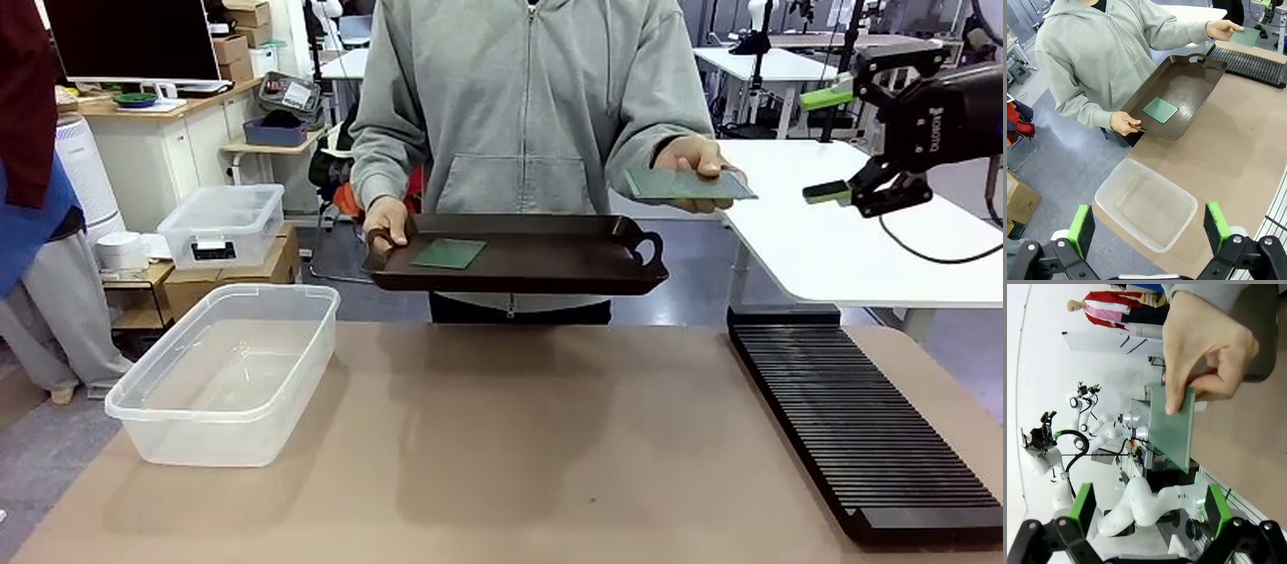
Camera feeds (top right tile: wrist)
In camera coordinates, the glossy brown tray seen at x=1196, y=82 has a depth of 76 cm.
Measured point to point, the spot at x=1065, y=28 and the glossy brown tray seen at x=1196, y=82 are 52 cm apart.
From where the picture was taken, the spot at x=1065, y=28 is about 62 cm away.
